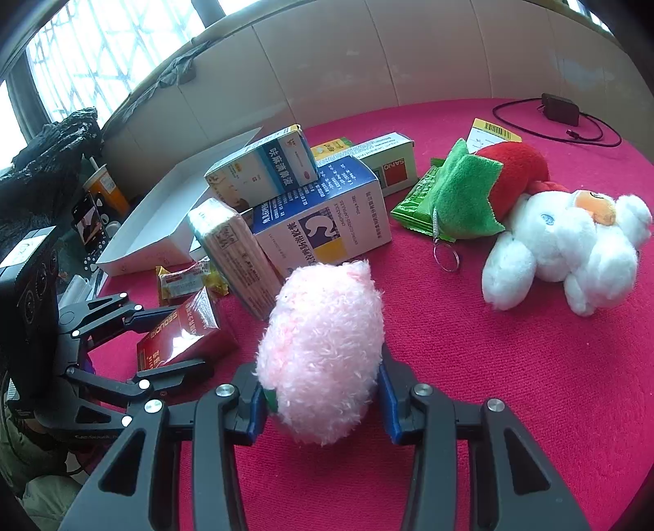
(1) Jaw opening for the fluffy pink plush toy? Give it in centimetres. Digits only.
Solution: 4.4
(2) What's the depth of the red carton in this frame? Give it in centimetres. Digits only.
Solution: 14.8
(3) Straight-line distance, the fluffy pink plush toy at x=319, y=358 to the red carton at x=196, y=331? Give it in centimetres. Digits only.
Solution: 11.0
